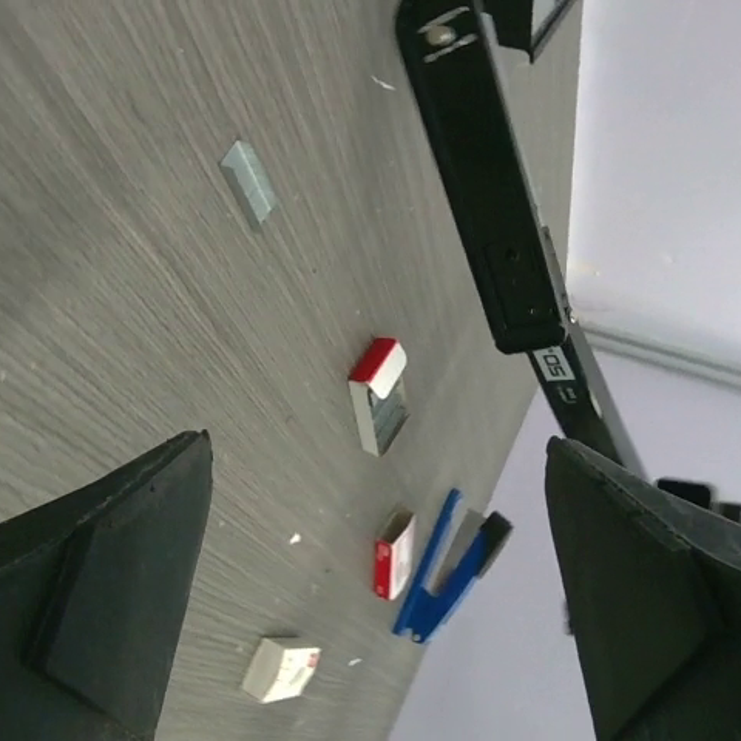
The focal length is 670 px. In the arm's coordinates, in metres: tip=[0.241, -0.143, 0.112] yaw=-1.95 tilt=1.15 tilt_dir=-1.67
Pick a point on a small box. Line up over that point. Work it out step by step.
Small box: at (284, 659)
Spot straight below the gripper: (44, 349)
Error right in the image ≈ 0.065 m
Error up in the image ≈ -0.241 m
Image right, in the arm's axes = (cos(yaw), sin(yaw)) = (cos(-1.95), sin(-1.95)) = (-0.370, -0.929)
Image up, in the arm's axes = (-sin(yaw), cos(yaw)) = (0.929, -0.370)
Move = error right * image right + error up * image up = 0.065 * (-0.370, -0.929) + (-0.241) * (0.929, -0.370) = (-0.248, 0.029) m
New position = tip + move = (0.241, -0.143) + (-0.248, 0.029) = (-0.007, -0.114) m
Length of the move = sqrt((-0.248)^2 + 0.029^2) = 0.250 m
Lined up before moving (within 0.02 m)? 0.250 >= 0.02, so no
